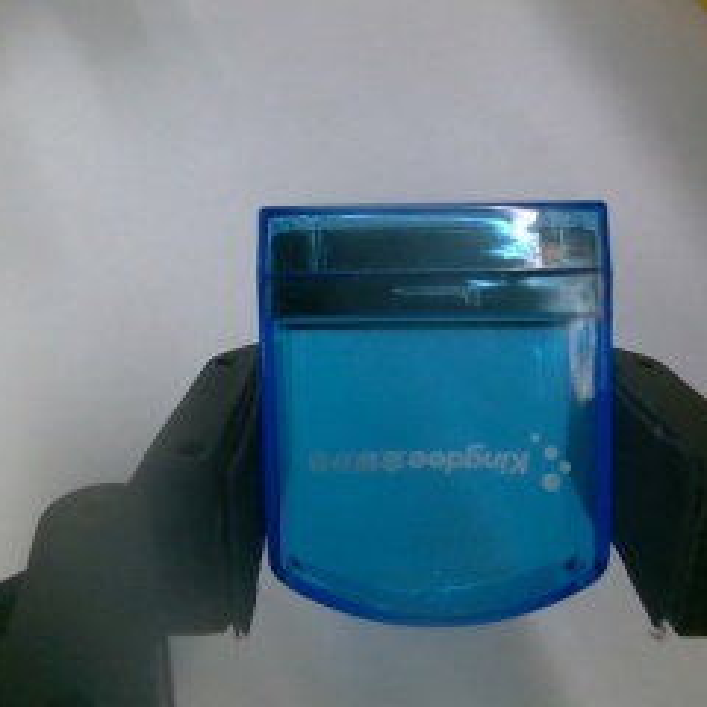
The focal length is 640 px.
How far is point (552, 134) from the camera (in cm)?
22.3
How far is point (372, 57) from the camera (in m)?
0.245
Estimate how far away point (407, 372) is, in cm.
7.4
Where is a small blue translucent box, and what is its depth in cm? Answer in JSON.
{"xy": [434, 304], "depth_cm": 7.4}
